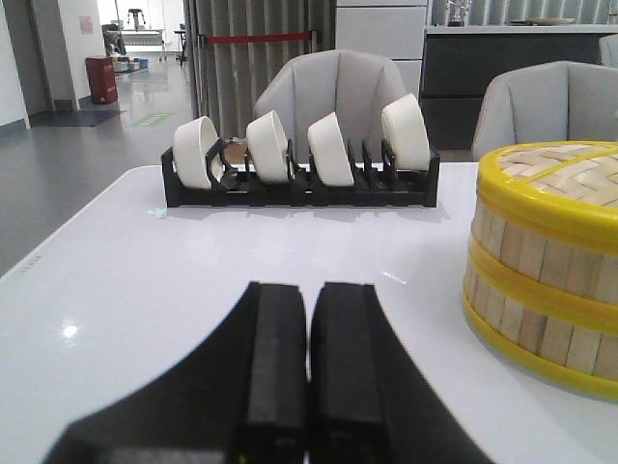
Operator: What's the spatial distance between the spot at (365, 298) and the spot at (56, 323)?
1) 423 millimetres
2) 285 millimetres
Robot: 1
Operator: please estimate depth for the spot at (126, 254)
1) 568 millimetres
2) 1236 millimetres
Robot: 1
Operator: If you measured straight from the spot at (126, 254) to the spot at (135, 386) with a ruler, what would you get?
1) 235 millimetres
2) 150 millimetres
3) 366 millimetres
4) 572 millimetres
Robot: 1
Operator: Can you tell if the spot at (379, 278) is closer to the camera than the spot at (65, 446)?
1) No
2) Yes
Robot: 1
